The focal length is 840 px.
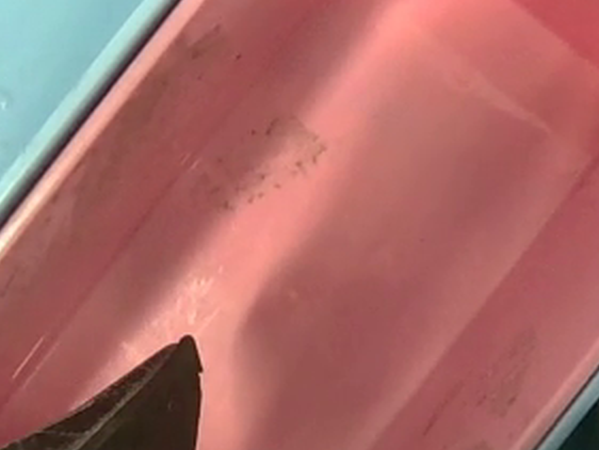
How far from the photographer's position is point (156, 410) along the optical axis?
4.89 inches

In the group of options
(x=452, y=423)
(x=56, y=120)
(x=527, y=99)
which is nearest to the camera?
(x=56, y=120)

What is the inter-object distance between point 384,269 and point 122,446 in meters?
0.083

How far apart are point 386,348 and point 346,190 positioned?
0.114ft

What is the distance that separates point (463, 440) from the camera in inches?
5.07

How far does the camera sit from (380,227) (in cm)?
17.7

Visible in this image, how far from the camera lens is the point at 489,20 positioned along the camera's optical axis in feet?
0.572

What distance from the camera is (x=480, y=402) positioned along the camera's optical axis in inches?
5.28

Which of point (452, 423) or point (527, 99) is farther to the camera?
point (527, 99)

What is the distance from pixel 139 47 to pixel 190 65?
0.016m

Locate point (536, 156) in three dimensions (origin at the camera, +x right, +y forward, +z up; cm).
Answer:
(5.0, 17.4, 1.4)

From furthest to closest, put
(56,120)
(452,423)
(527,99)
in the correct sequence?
(527,99) → (452,423) → (56,120)

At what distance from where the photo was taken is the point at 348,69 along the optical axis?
0.580 ft

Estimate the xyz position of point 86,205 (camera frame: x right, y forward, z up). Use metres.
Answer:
(-0.032, 0.131, 0.003)

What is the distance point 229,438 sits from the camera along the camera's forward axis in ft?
0.585

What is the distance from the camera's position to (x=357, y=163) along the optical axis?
177mm

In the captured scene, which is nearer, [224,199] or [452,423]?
[452,423]

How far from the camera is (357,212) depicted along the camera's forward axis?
177mm

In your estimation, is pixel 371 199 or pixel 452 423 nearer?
pixel 452 423

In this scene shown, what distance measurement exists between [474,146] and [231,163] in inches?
2.03

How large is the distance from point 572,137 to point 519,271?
3.2 cm

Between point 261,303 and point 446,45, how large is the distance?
0.067m

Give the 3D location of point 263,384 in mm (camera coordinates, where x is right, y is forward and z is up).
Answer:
(-7, 178, -34)
